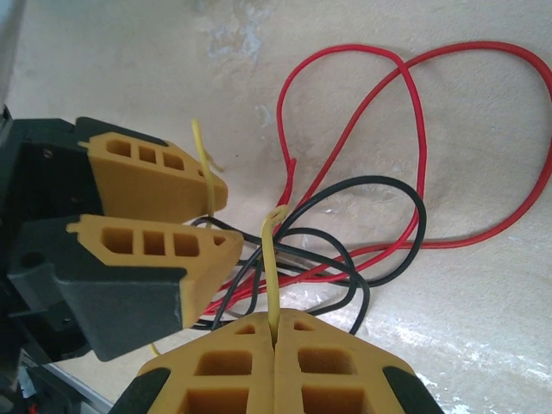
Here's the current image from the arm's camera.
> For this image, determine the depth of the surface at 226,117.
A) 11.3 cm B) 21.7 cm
B
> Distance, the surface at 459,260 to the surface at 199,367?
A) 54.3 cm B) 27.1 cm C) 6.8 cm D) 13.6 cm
D
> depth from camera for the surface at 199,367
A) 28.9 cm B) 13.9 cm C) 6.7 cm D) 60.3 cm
C
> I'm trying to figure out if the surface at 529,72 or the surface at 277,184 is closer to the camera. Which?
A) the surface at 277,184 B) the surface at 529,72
B
